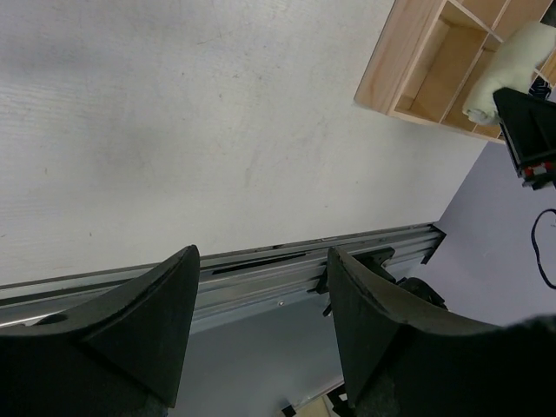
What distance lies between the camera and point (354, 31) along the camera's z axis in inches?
12.84

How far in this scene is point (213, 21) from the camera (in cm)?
24.5

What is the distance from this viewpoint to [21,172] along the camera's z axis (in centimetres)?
22.6

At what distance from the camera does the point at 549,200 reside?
65.7 centimetres

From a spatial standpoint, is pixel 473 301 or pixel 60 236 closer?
pixel 60 236

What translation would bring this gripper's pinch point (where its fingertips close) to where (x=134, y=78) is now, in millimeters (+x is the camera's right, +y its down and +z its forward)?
(-94, -110, 86)

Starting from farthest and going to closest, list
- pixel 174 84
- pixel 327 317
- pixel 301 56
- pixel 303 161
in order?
pixel 327 317, pixel 303 161, pixel 301 56, pixel 174 84

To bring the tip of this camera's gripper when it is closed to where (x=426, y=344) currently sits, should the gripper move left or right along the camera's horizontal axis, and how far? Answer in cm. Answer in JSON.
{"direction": "right", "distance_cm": 2.8}

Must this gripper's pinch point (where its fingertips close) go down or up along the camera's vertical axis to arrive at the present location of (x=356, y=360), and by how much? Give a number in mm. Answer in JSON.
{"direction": "down", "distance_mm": 25}

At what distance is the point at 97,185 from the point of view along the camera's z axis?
0.263 meters

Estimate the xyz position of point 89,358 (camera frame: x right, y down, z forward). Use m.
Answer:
(-0.034, 0.027, 0.062)

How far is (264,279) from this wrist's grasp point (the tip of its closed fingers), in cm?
33.6

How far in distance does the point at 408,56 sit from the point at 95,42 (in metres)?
0.270

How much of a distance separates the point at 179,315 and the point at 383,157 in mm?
423

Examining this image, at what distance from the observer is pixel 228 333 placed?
1.633 feet

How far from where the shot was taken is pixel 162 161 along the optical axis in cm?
28.4

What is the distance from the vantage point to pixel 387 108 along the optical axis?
34.7 centimetres

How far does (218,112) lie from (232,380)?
1.608ft

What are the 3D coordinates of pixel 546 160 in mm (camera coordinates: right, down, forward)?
(245, -47, 306)

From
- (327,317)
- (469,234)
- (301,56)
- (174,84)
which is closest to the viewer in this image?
(174,84)

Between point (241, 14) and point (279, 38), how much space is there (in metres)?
0.042

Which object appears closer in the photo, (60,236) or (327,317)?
(60,236)

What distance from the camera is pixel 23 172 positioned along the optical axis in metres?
0.227

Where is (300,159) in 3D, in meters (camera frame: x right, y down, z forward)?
(0.027, -0.059, 0.381)

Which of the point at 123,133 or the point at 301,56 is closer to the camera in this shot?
the point at 123,133

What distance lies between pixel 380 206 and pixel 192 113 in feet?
1.219

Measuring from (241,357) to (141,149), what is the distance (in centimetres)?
42.1
